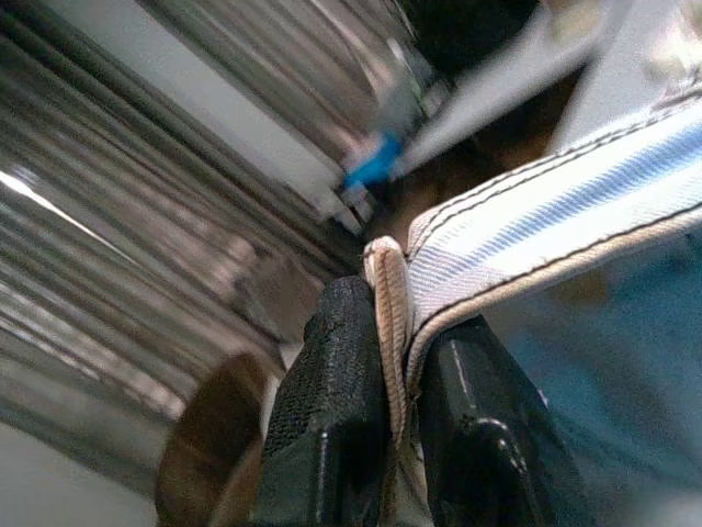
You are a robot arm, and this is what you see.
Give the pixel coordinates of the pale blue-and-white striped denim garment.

(569,220)

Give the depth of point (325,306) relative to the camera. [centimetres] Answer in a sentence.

It's roughly 7.9 cm from the lens.

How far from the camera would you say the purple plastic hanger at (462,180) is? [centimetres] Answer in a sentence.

This image doesn't seem to have a purple plastic hanger in it.

